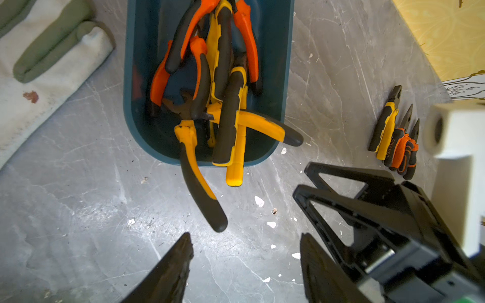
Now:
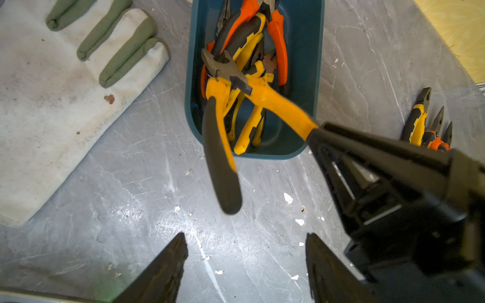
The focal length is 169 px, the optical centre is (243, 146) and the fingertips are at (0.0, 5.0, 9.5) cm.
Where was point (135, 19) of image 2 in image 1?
out of view
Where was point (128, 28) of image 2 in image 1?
[53, 7]
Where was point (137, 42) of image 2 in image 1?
[65, 25]
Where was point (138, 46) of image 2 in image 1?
[67, 31]
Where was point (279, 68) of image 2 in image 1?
[249, 64]
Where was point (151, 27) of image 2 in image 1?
[85, 8]
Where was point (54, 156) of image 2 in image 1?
out of view
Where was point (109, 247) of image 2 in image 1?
[44, 272]
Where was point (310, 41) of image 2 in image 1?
[279, 34]
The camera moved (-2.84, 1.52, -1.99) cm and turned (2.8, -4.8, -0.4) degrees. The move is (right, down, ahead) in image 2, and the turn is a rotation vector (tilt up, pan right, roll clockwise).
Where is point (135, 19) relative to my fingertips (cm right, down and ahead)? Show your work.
In image 1: out of view, so can't triangulate
Depth by eye ~ 19.7 cm
Right of the camera ~ -12.7 cm
Down from the camera ~ -13.9 cm
Offset = (right, down, depth) - fingertips = (-12.7, -13.9, 19.7) - (0.0, 5.0, 9.5) = (-12.7, -18.9, 10.2) cm
If I closed now, would that point be between the fingertips? no
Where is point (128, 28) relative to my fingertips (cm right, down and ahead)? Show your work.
In image 1: (53, 7)
Lens distortion: small
With the camera's turn undone = (53, 7) rotated by (-2.8, 4.8, 0.4) degrees = (89, 30)
Shift in x = 89 - 128 = -39 px
Pixels from centre = 89 - 243 = -154 px
Depth = (focal length * move right - pixels from centre * move ahead) / shift = (169 * (-2.84) - (-154) * (-1.99)) / (-39) = (-479.96 - 306.46) / (-39) = -786.42 / (-39) = 20.2 cm
Right of the camera ~ -13.8 cm
Down from the camera ~ -13.2 cm
Offset = (right, down, depth) - fingertips = (-13.8, -13.2, 20.2) - (0.0, 5.0, 9.5) = (-13.8, -18.2, 10.7) cm
If I closed now, would that point be between the fingertips? no
